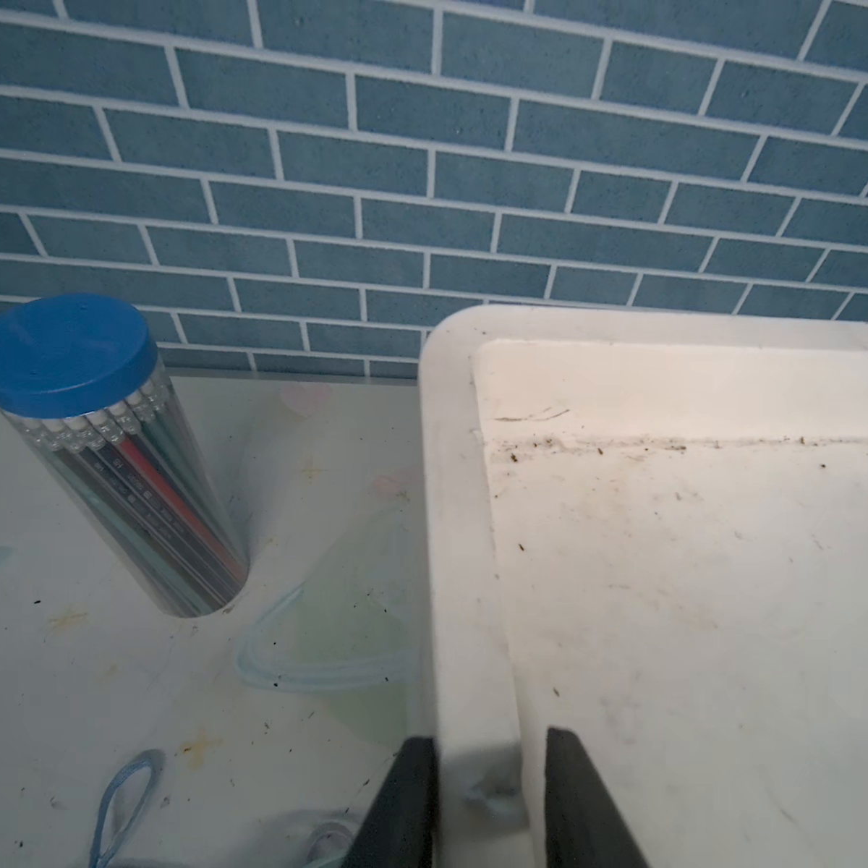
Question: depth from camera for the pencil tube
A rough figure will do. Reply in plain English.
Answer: About 23 cm.

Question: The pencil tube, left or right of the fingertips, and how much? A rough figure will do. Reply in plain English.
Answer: 18 cm left, roughly.

